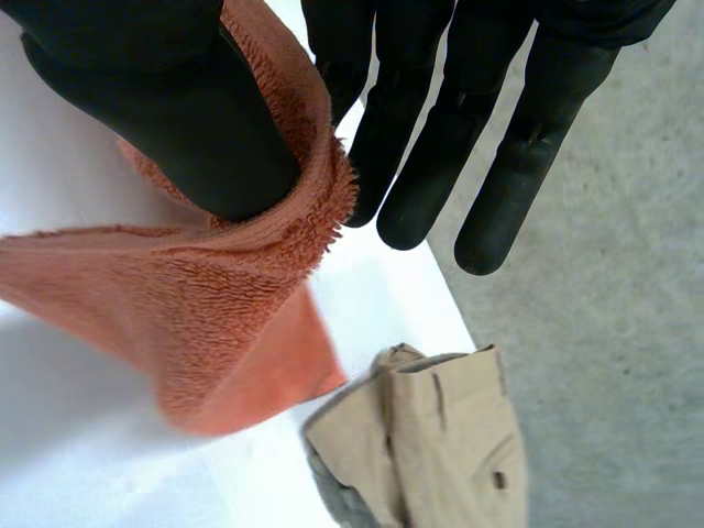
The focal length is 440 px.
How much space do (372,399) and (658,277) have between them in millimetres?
477

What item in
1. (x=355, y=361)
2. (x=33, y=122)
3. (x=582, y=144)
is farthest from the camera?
(x=582, y=144)

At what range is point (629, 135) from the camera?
585mm

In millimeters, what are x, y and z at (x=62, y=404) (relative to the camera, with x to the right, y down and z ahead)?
(-178, 90, 267)

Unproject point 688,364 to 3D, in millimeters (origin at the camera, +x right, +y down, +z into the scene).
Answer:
(485, 149, 612)

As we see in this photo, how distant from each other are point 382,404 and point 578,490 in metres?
0.568

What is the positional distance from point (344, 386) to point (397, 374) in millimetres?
116

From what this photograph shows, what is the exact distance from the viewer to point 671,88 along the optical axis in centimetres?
55.1

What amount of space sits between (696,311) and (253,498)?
622mm

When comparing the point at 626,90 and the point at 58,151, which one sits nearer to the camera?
the point at 58,151

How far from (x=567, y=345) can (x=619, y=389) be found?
0.322 ft

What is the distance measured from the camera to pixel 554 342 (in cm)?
70.1

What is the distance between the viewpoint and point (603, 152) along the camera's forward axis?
605mm

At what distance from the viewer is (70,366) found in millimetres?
278

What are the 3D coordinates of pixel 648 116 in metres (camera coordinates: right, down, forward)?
(0.399, -0.192, 0.570)

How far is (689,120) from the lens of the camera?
549 millimetres

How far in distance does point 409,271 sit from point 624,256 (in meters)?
0.309

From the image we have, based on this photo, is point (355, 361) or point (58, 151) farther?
point (355, 361)

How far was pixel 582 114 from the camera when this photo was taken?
1.991 feet

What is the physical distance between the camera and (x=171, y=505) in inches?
11.56

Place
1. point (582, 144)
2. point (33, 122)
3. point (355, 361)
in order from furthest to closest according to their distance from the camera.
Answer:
point (582, 144) > point (355, 361) > point (33, 122)

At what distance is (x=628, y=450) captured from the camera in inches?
26.74

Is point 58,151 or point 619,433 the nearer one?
point 58,151
